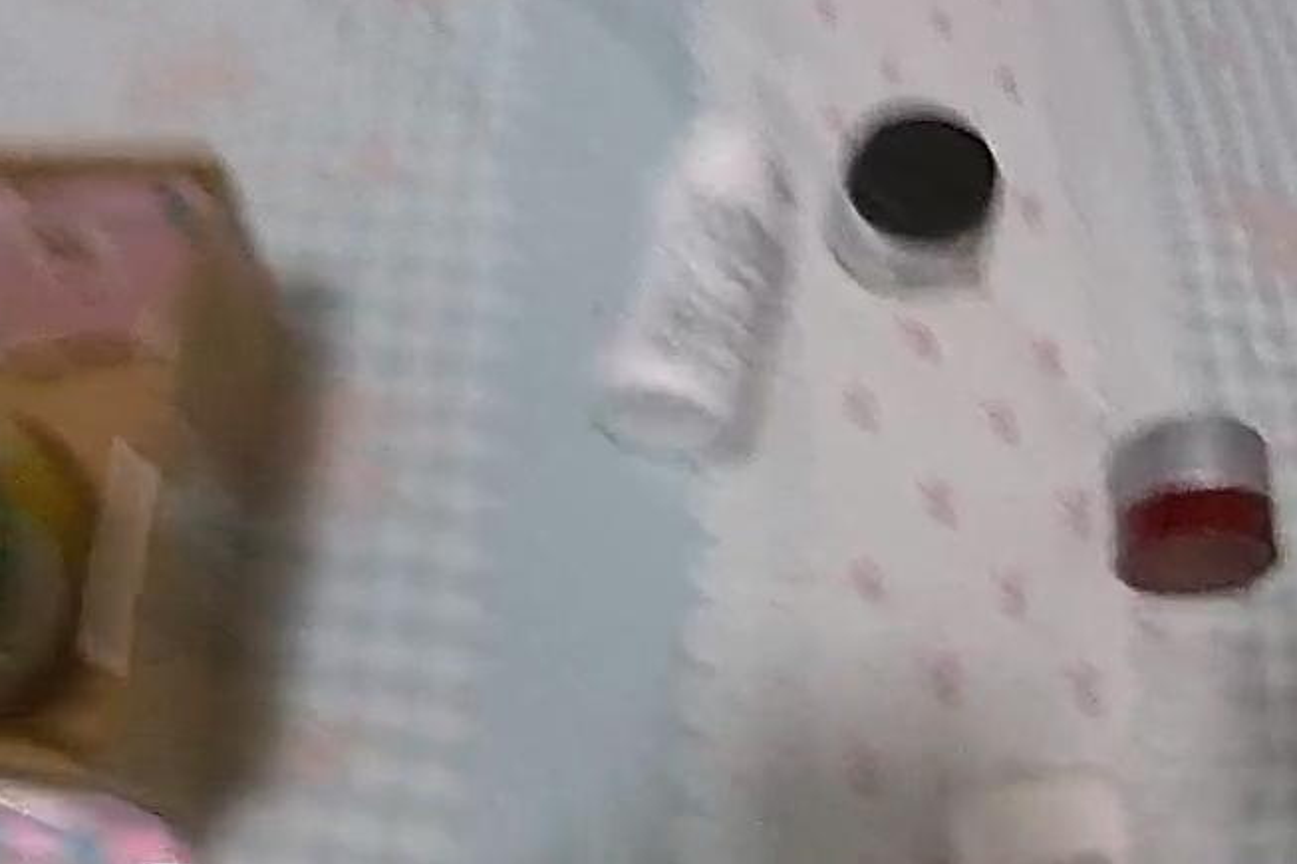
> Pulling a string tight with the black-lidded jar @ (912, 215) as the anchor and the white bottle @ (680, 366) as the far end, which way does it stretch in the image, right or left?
Left.
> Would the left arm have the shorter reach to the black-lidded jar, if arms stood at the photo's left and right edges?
No.
